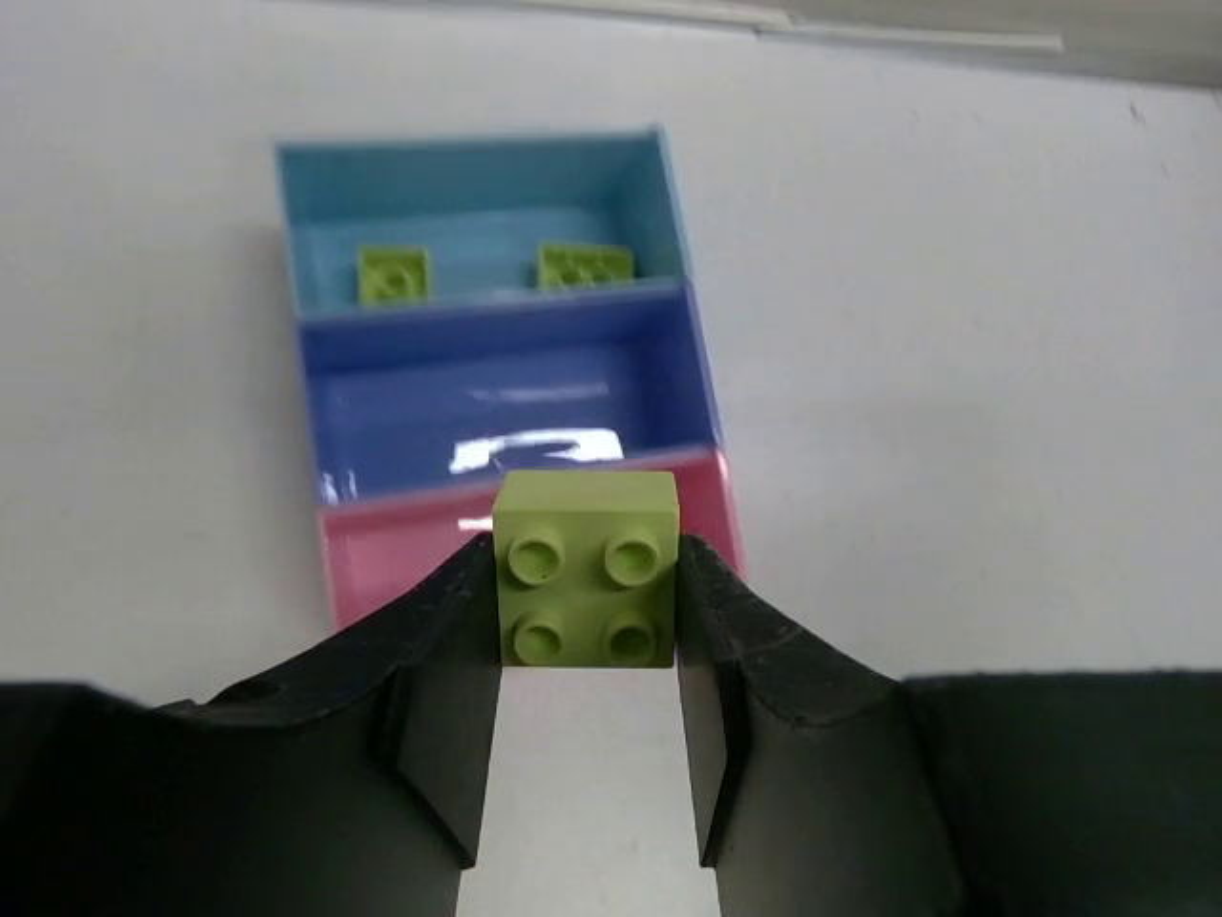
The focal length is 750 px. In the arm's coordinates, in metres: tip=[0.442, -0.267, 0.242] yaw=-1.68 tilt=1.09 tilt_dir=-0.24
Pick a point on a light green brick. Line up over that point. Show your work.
Light green brick: at (587, 539)
Going straight down, the gripper lands at: (587, 550)
Error right in the image ≈ -0.005 m
Error up in the image ≈ 0.000 m
Image right, in the arm's axes = (cos(yaw), sin(yaw)) = (cos(-1.68), sin(-1.68)) = (-0.109, -0.994)
Image up, in the arm's axes = (-sin(yaw), cos(yaw)) = (0.994, -0.109)
Move = error right · image right + error up · image up = -0.005 · (-0.109, -0.994) + 0.000 · (0.994, -0.109) = (0.001, 0.005) m
New position = tip + move = (0.442, -0.267) + (0.001, 0.005) = (0.443, -0.262) m
Length of the move = √(0.001² + 0.005²) = 0.005 m
Already lined up (within 0.02 m)? 0.005 < 0.02, so yes
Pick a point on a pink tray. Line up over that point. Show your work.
Pink tray: at (384, 545)
Going straight down, the gripper lands at: (587, 550)
Error right in the image ≈ -0.051 m
Error up in the image ≈ 0.019 m
Image right, in the arm's axes = (cos(yaw), sin(yaw)) = (cos(-1.68), sin(-1.68)) = (-0.109, -0.994)
Image up, in the arm's axes = (-sin(yaw), cos(yaw)) = (0.994, -0.109)
Move = error right · image right + error up · image up = -0.051 · (-0.109, -0.994) + 0.019 · (0.994, -0.109) = (0.024, 0.049) m
New position = tip + move = (0.442, -0.267) + (0.024, 0.049) = (0.466, -0.218) m
Length of the move = √(0.024² + 0.049²) = 0.055 m
Already lined up (within 0.02 m)? 0.055 ≥ 0.02, so no
